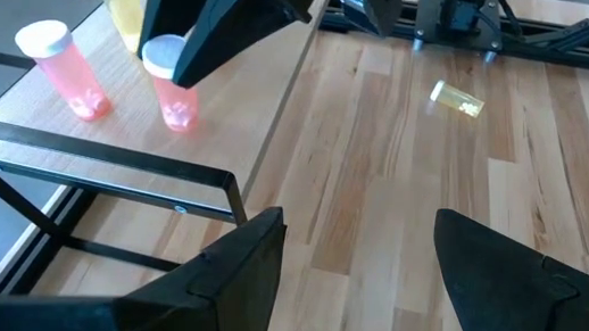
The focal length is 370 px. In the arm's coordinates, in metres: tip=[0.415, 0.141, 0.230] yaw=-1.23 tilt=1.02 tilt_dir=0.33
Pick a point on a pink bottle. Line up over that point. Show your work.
Pink bottle: at (43, 39)
Going straight down, the gripper lands: below the picture
Offset right in the picture ≈ -0.175 m
Offset up in the picture ≈ 0.130 m
Picture right, in the arm's axes = (cos(yaw), sin(yaw)) = (cos(-1.23), sin(-1.23)) = (0.334, -0.942)
Picture up, in the arm's axes = (-sin(yaw), cos(yaw)) = (0.942, 0.334)
Move = offset right × picture right + offset up × picture up = -0.175 × (0.334, -0.942) + 0.130 × (0.942, 0.334) = (0.064, 0.208) m
Target = tip + move = (0.415, 0.141) + (0.064, 0.208) = (0.479, 0.349) m
Distance to move = √(0.064² + 0.208²) = 0.218 m
Lined up before the move (within 0.02 m)? 0.218 ≥ 0.02, so no
